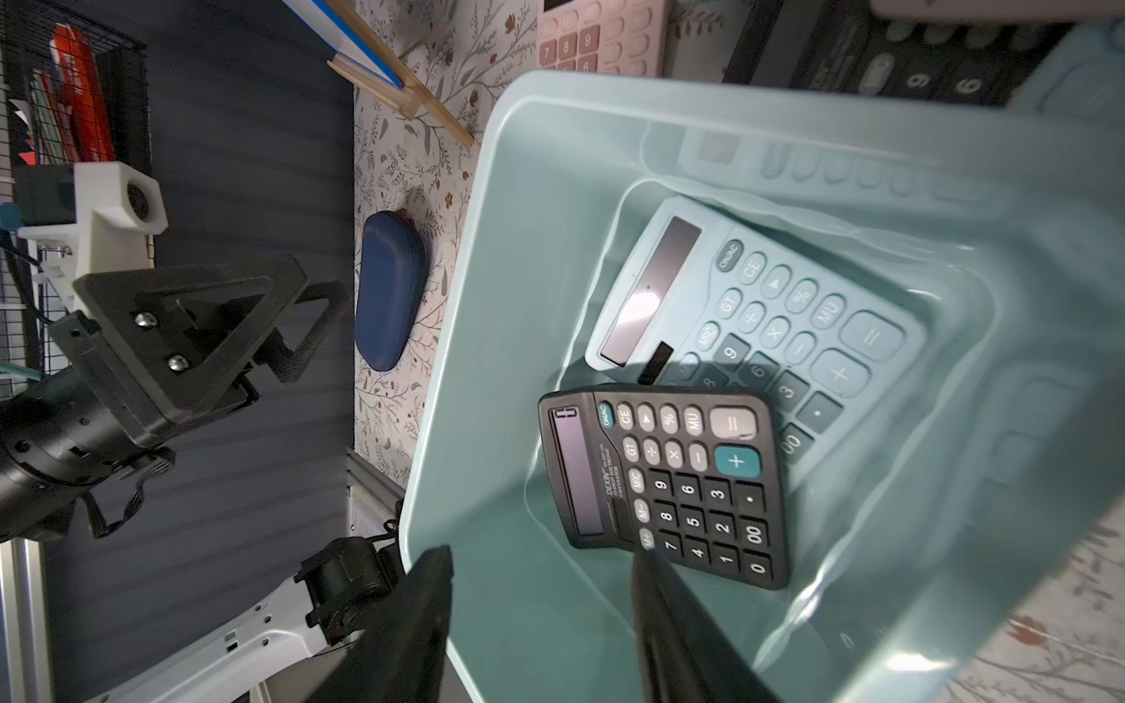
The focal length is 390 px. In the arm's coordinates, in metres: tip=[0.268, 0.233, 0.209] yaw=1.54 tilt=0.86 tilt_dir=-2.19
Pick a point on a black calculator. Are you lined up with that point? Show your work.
Black calculator: at (670, 487)
Where the gripper would land, going straight down: (760, 440)
Error right in the picture ≈ -0.053 m
Error up in the picture ≈ -0.038 m
Picture right, in the arm's axes = (cos(yaw), sin(yaw)) = (cos(1.54), sin(1.54)) = (0.031, 1.000)
Picture up, in the arm's axes = (-sin(yaw), cos(yaw)) = (-1.000, 0.031)
Move = error right × picture right + error up × picture up = -0.053 × (0.031, 1.000) + (-0.038) × (-1.000, 0.031) = (0.036, -0.054) m
Goal = tip + move = (0.268, 0.233) + (0.036, -0.054) = (0.304, 0.179) m
Length of the move = √(0.036² + (-0.054)²) = 0.065 m
Lined up (within 0.02 m)? 0.065 ≥ 0.02, so no
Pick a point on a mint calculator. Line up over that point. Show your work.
Mint calculator: at (773, 304)
Where the gripper would land, going straight down: (760, 440)
Error right in the picture ≈ 0.003 m
Error up in the picture ≈ 0.069 m
Picture right, in the arm's axes = (cos(yaw), sin(yaw)) = (cos(1.54), sin(1.54)) = (0.031, 1.000)
Picture up, in the arm's axes = (-sin(yaw), cos(yaw)) = (-1.000, 0.031)
Move = error right × picture right + error up × picture up = 0.003 × (0.031, 1.000) + 0.069 × (-1.000, 0.031) = (-0.069, 0.005) m
Goal = tip + move = (0.268, 0.233) + (-0.069, 0.005) = (0.199, 0.238) m
Length of the move = √((-0.069)² + 0.005²) = 0.069 m
Lined up before the move (within 0.02 m)? 0.069 ≥ 0.02, so no
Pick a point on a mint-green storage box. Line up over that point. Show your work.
Mint-green storage box: at (518, 273)
Where the gripper would land, going straight down: (760, 440)
Error right in the picture ≈ -0.104 m
Error up in the picture ≈ 0.085 m
Picture right, in the arm's axes = (cos(yaw), sin(yaw)) = (cos(1.54), sin(1.54)) = (0.031, 1.000)
Picture up, in the arm's axes = (-sin(yaw), cos(yaw)) = (-1.000, 0.031)
Move = error right × picture right + error up × picture up = -0.104 × (0.031, 1.000) + 0.085 × (-1.000, 0.031) = (-0.088, -0.101) m
Goal = tip + move = (0.268, 0.233) + (-0.088, -0.101) = (0.180, 0.132) m
Length of the move = √((-0.088)² + (-0.101)²) = 0.134 m
Lined up before the move (within 0.02 m)? 0.134 ≥ 0.02, so no
